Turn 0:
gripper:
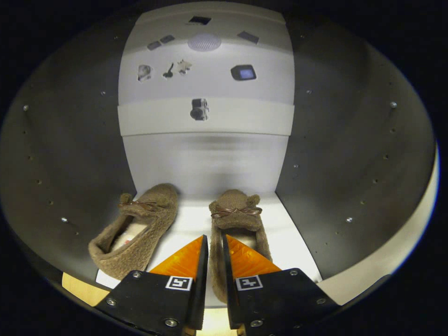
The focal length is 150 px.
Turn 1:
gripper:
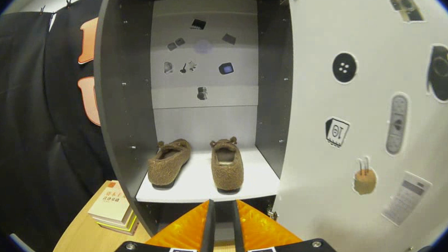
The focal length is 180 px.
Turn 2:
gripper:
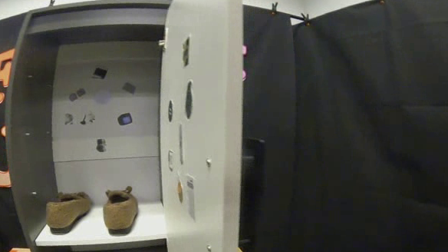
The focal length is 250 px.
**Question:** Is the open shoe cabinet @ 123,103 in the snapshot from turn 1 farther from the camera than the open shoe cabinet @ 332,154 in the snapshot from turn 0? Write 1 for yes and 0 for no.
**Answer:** 1

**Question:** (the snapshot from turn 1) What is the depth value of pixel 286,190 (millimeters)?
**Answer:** 365mm.

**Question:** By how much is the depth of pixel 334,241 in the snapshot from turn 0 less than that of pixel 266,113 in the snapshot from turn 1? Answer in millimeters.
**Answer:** 379mm.

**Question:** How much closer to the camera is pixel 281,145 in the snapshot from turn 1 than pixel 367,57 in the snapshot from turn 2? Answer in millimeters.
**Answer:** 626mm.

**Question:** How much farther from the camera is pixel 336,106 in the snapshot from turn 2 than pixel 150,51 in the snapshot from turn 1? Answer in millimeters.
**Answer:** 677mm.

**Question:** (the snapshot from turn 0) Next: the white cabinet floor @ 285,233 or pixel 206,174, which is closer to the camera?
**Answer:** The white cabinet floor @ 285,233.

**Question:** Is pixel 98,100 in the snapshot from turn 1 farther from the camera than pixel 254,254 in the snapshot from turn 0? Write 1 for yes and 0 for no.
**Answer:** 1

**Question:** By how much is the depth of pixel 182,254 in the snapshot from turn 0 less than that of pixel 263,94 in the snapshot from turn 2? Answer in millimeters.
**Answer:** 1286mm.

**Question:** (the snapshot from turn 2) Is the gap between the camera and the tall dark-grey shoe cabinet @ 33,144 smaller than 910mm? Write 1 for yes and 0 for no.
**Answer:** 1

